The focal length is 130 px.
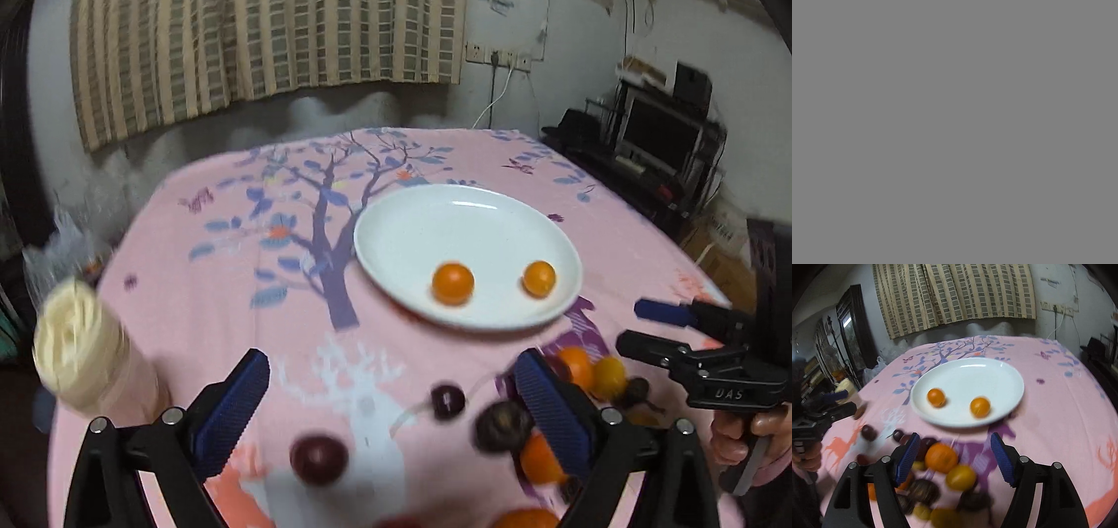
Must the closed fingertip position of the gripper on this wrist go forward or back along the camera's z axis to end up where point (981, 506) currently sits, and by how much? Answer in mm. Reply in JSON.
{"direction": "back", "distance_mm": 24}

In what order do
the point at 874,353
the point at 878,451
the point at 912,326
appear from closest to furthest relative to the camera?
the point at 878,451 < the point at 912,326 < the point at 874,353

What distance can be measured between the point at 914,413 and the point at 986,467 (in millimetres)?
194

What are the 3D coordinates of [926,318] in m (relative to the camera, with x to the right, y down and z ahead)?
(-0.231, -0.663, 0.810)

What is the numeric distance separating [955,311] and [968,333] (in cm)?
25.0

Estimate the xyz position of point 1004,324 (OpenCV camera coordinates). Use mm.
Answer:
(403, -647, 832)

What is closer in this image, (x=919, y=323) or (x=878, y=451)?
(x=878, y=451)

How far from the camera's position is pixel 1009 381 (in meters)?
0.27

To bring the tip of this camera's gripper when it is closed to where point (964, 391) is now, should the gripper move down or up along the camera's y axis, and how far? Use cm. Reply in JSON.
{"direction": "up", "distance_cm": 6.3}

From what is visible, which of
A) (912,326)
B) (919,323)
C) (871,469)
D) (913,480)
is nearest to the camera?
(871,469)

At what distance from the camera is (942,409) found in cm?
26.4

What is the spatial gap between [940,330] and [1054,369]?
1.03 m

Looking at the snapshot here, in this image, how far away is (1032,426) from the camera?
186 mm

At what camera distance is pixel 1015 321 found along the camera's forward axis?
785mm

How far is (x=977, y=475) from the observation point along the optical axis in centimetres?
15.3

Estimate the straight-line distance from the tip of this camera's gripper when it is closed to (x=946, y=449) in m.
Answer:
0.04

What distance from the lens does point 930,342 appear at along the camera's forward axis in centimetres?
113.6

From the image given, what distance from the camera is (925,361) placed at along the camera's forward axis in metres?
0.50

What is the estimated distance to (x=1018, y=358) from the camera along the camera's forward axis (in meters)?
0.38

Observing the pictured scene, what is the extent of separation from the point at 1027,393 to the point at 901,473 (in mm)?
273

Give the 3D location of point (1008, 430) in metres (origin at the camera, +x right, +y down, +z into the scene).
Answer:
(0.088, 0.047, 0.196)

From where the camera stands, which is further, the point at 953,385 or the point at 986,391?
the point at 953,385

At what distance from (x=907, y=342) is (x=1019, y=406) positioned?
1350mm

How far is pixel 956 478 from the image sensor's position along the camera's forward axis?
0.13m

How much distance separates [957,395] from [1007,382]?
4.84 inches

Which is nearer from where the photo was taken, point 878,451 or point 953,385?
point 878,451

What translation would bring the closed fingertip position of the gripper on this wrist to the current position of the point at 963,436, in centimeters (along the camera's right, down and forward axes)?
(1.3, 2.2, 7.8)
